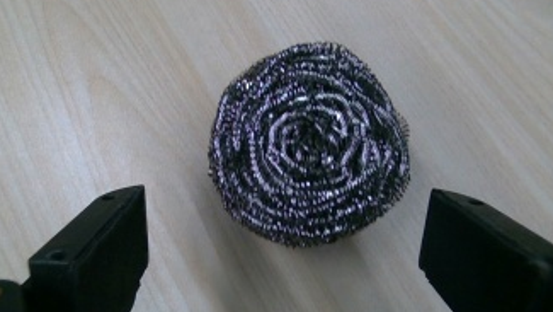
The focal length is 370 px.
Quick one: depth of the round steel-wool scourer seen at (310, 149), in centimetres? The round steel-wool scourer seen at (310, 149) appears at a camera distance of 9.9 cm.
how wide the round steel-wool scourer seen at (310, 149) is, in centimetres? Side to side, the width of the round steel-wool scourer seen at (310, 149) is about 5.5 cm.
